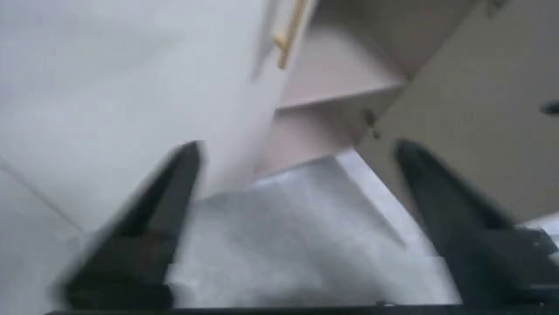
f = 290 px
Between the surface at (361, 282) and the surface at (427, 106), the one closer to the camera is the surface at (427, 106).
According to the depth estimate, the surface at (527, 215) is 0.58 m from the camera.
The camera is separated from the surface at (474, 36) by 0.53 m.
